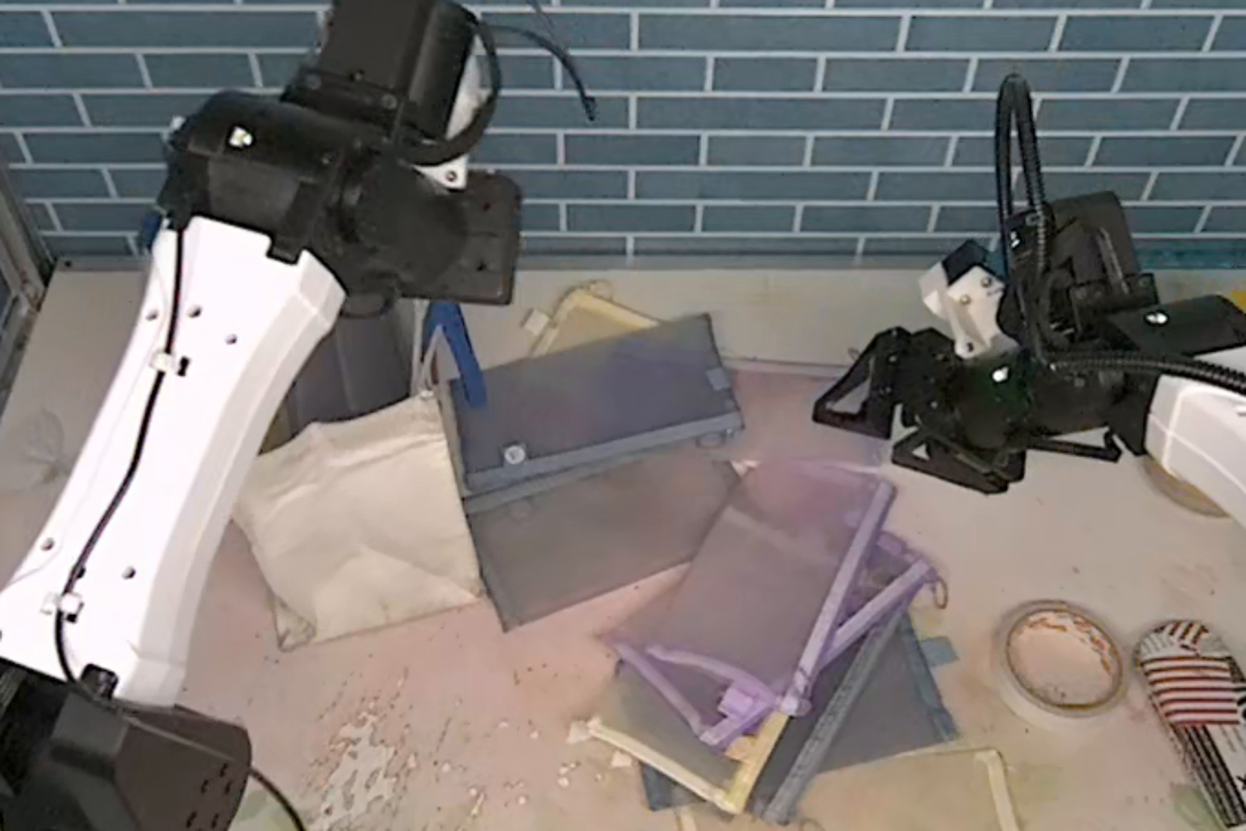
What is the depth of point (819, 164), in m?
1.185
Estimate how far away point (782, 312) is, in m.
1.233
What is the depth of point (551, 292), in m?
1.195
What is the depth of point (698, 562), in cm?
100.2
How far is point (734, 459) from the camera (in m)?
1.082
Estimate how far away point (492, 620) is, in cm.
100.0
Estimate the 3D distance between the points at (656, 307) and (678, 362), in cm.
5.9
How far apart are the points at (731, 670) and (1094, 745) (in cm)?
25.9
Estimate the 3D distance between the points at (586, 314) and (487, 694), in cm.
36.6
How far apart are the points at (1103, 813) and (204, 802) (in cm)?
63.2
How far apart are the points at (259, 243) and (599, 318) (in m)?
0.680
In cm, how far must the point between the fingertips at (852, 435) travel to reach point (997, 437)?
12.6
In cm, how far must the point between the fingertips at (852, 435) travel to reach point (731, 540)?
16.8
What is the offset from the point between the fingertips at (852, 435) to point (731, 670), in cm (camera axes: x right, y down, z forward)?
-7.7, 16.5, 4.2
